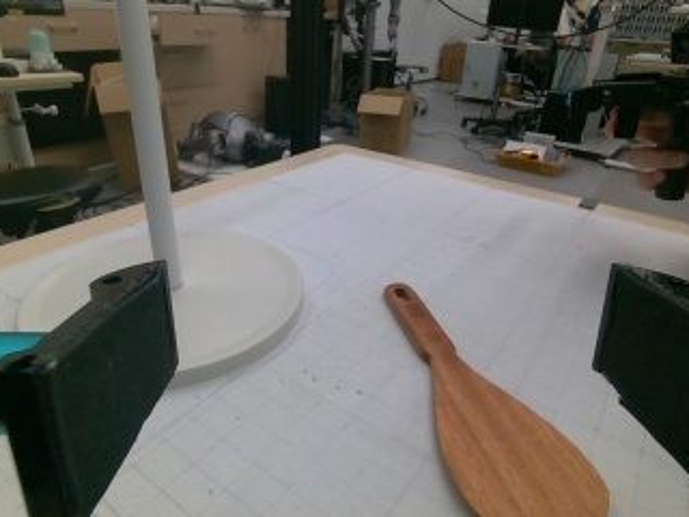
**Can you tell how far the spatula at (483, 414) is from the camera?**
Roughly 10.7 in

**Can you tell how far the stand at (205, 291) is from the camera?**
Roughly 14.3 in

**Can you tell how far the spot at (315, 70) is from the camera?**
Roughly 61.0 in

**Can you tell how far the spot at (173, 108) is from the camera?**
Roughly 110.5 in

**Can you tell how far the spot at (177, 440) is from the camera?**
Roughly 9.9 in

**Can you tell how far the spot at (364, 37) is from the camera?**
Roughly 137.3 in

